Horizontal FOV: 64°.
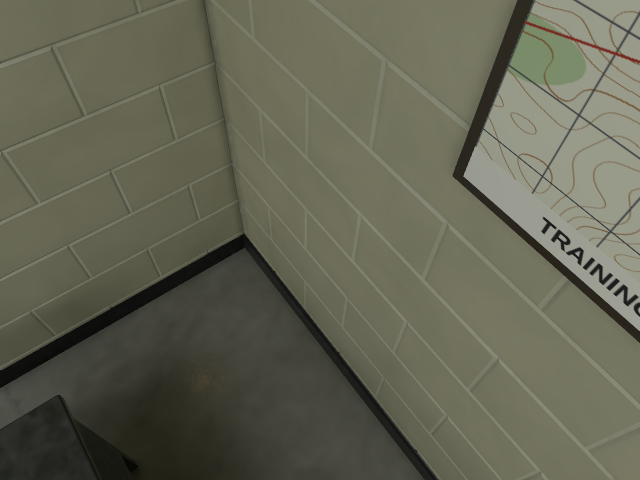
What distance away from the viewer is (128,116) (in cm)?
135.3

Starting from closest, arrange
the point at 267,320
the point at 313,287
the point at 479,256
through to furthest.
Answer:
the point at 479,256
the point at 313,287
the point at 267,320

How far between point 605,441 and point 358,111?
0.684m

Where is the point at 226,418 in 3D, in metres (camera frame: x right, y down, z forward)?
(-0.325, 0.620, 1.791)

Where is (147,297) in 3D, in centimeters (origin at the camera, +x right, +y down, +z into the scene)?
(-66.7, 22.2, 199.1)

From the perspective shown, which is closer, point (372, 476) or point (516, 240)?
point (516, 240)

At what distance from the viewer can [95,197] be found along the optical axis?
1.479 meters

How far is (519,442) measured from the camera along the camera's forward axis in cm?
105.4

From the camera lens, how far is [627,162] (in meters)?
0.531

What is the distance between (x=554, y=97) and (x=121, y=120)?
1114mm

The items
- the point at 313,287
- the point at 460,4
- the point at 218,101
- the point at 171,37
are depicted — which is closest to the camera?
the point at 460,4

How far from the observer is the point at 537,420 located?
954mm

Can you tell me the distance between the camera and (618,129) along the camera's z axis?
1.710 ft

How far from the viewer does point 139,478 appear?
1.679 meters

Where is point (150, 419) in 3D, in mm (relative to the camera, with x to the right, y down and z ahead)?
(-586, 621, 1782)

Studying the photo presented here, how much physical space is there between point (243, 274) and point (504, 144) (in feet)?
5.150

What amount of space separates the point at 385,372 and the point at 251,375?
0.578 meters

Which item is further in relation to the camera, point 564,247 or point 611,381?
point 611,381

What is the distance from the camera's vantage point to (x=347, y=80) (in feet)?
2.991

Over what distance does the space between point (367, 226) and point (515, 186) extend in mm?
483

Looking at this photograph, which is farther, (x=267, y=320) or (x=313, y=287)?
(x=267, y=320)

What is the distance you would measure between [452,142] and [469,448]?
0.862 meters

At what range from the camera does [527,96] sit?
23.35 inches
